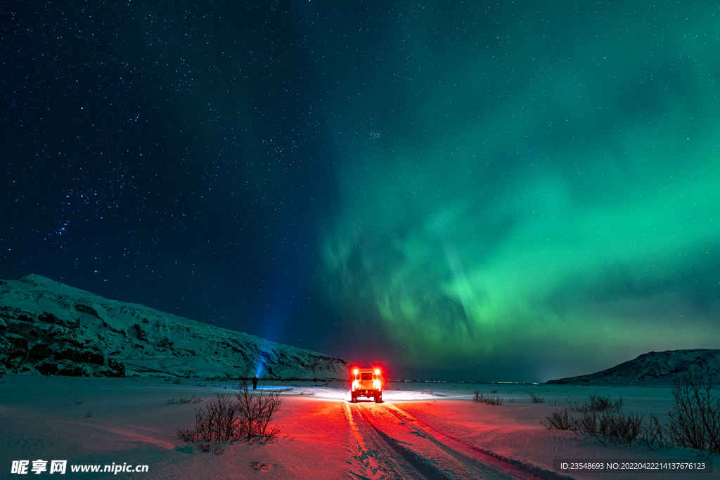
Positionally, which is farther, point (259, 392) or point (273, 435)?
point (259, 392)

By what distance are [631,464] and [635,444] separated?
6.49 feet

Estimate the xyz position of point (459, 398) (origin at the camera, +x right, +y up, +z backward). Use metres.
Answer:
(9.14, -14.53, -32.16)

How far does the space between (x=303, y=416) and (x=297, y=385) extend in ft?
167

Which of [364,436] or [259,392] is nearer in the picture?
[364,436]

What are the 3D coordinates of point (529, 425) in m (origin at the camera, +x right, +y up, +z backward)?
(6.17, -6.78, -12.78)

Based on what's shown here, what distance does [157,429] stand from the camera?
10484 millimetres

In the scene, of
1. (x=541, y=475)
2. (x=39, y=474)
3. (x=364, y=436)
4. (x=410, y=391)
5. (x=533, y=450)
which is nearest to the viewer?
(x=39, y=474)

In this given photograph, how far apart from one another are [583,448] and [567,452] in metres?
0.74

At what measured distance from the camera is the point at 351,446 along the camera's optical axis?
8.49m

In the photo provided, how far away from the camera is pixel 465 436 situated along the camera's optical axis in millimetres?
10320

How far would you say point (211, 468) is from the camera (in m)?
5.83

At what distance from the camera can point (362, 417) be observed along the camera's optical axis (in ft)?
49.2

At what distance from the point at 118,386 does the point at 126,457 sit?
38489 millimetres

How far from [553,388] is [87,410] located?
86.3 m

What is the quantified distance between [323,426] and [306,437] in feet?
8.86

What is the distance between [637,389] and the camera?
6356 cm

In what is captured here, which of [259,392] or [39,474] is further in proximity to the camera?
[259,392]

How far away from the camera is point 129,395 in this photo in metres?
24.7

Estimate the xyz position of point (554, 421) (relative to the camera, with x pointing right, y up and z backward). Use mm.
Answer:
(6703, -6255, -12070)

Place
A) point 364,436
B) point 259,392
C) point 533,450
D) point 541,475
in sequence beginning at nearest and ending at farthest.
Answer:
point 541,475, point 533,450, point 364,436, point 259,392

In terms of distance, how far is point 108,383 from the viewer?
41.7 meters

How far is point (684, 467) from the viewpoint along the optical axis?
635 cm
